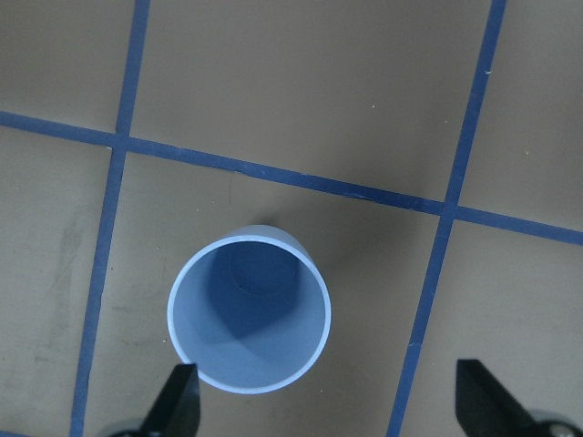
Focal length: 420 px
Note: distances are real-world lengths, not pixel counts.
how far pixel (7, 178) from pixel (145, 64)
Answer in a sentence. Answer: The distance is about 12.7 centimeters.
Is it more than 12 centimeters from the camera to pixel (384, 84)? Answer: yes
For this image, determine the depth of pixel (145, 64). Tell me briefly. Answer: Roughly 28.5 centimeters from the viewpoint.
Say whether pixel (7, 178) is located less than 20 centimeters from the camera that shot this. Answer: no
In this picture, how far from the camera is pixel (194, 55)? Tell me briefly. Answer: Roughly 28.4 centimeters.
